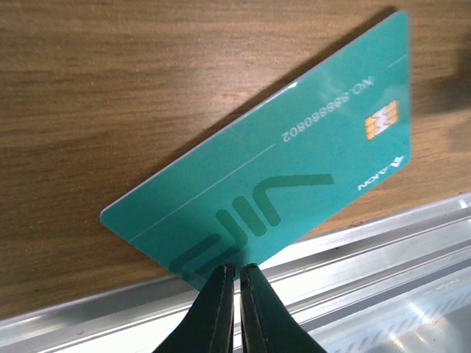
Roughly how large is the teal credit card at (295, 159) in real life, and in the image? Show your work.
Real size ≈ 8.6 cm
Endpoints: (151, 257), (409, 83)
Size in pixels = √((409 - 151)² + (257 - 83)²) = 311 px
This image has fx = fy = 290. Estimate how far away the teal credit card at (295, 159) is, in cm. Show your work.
Distance from the camera = focal length × real size / size in pixels = 290 × 8.6 / 311 = 8.0 cm
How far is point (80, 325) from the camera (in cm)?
8.6
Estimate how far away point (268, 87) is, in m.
0.066
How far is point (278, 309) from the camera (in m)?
0.063
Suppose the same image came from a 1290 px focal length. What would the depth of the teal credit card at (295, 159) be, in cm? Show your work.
Distance from the camera = focal length × real size / size in pixels = 1290 × 8.6 / 311 = 35.7 cm
